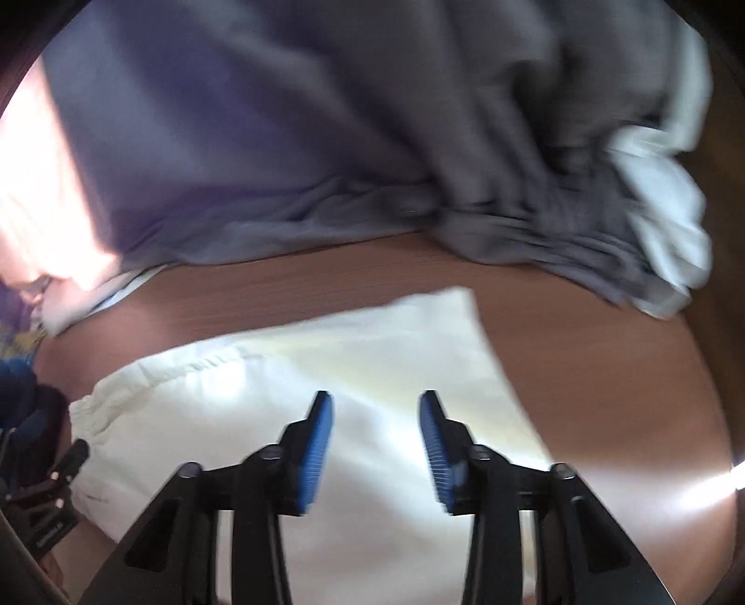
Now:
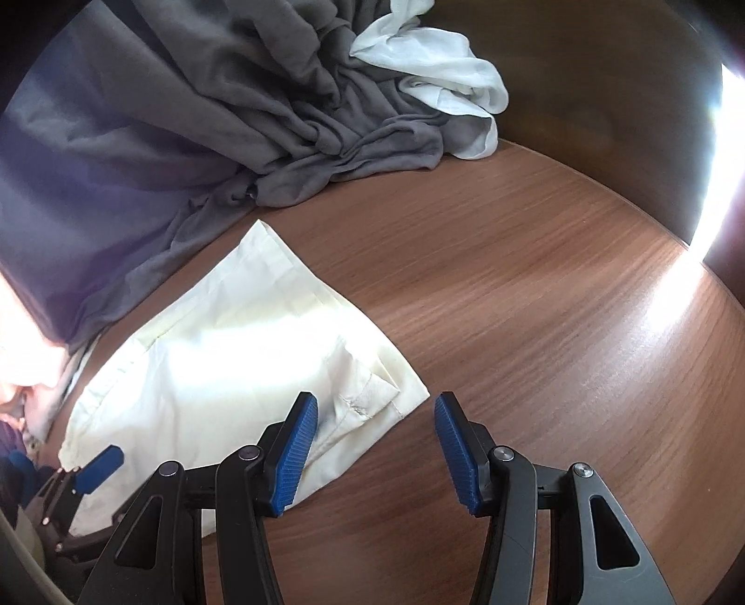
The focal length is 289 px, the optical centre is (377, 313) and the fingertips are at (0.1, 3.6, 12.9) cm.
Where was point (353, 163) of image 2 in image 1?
[554, 254]
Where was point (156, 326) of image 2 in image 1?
[271, 339]
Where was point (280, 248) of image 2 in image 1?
[483, 346]
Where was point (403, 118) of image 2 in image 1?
[621, 245]
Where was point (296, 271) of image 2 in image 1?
[498, 389]
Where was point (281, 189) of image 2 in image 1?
[472, 238]
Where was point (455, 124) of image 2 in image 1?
[658, 281]
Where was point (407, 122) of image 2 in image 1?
[625, 253]
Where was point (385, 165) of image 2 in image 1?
[582, 279]
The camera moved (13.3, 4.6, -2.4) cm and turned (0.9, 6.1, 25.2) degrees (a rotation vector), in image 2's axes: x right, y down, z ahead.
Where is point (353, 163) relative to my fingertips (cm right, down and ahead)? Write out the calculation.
Same point in image 1: (554, 254)
Lens distortion: too large to triangulate
Depth: about 27.8 cm
Right of the camera: about -2.6 cm
Down from the camera: about -16.1 cm
Offset = (right, down, depth) - fingertips = (-2.6, -16.1, 27.8) - (0.1, 3.6, 12.9) = (-2.7, -19.7, 14.9) cm
Between the fingers? no
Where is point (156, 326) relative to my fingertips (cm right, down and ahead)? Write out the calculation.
Same point in image 1: (271, 339)
Lens distortion: too large to triangulate
Depth: about 21.1 cm
Right of the camera: about -20.8 cm
Down from the camera: about 1.3 cm
Offset = (right, down, depth) - fingertips = (-20.8, 1.3, 21.1) - (0.1, 3.6, 12.9) = (-20.9, -2.3, 8.2) cm
Between the fingers? no
